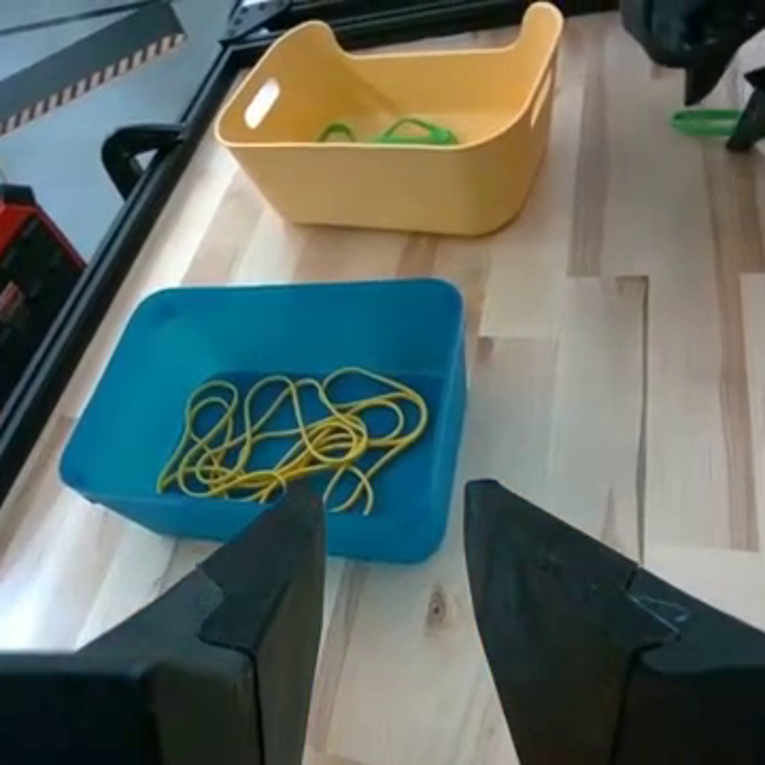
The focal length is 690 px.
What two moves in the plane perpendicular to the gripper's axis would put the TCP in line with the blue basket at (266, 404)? 0.050 metres to the left / 0.090 metres down.
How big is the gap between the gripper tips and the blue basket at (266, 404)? Approx. 0.294 metres.
